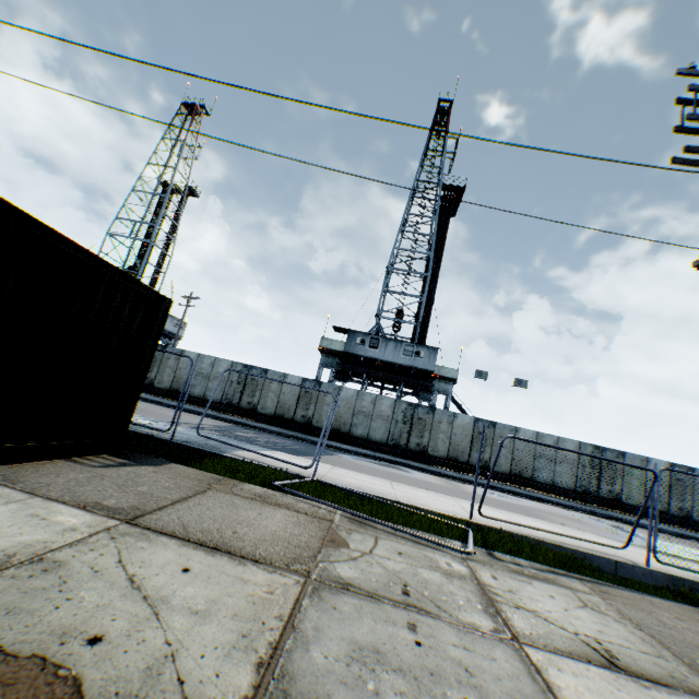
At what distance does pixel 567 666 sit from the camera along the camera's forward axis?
2957 millimetres

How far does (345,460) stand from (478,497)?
5.51 m

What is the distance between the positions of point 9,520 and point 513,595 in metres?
5.34

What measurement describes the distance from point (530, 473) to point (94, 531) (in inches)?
876

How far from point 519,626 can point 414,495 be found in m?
6.09

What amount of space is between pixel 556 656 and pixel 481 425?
19.3m

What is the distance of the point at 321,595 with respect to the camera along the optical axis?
3.14 metres

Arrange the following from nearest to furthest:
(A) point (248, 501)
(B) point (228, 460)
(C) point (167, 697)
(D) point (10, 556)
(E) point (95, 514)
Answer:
1. (C) point (167, 697)
2. (D) point (10, 556)
3. (E) point (95, 514)
4. (A) point (248, 501)
5. (B) point (228, 460)

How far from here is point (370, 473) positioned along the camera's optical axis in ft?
42.7

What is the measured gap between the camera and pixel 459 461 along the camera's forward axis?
68.6 ft

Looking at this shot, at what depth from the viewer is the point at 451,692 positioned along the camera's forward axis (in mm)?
2314

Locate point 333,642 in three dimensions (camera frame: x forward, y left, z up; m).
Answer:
(2.54, 0.11, -2.13)

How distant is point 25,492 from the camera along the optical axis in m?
3.80

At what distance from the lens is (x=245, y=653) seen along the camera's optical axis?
7.29 ft

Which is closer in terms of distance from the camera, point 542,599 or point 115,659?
point 115,659

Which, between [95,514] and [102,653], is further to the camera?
[95,514]

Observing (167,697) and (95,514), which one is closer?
(167,697)

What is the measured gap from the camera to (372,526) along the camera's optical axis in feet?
18.4

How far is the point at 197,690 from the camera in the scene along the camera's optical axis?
1.87 meters

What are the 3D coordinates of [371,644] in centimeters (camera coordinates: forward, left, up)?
(262, -17, -221)

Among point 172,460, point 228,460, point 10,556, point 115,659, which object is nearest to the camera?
point 115,659

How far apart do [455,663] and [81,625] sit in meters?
2.58

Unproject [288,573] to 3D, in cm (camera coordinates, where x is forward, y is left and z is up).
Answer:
(340, 59, -218)
